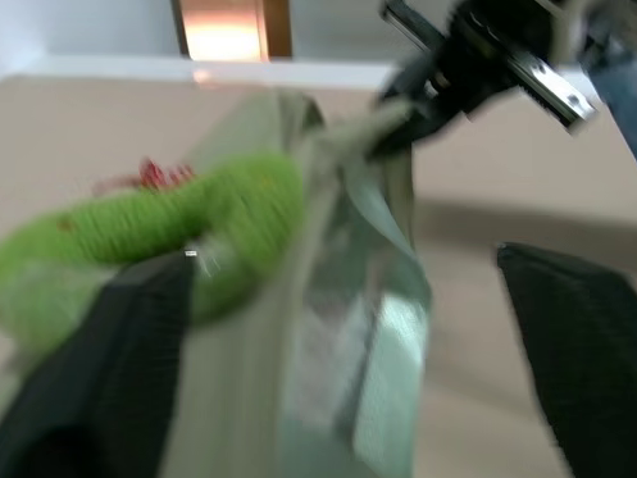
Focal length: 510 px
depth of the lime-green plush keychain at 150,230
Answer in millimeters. 132 mm.
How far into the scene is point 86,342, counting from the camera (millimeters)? 66 mm.
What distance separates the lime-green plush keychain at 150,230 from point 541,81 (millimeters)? 185 mm.
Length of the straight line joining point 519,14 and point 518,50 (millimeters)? 16 mm.
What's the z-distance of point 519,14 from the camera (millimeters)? 229 mm.
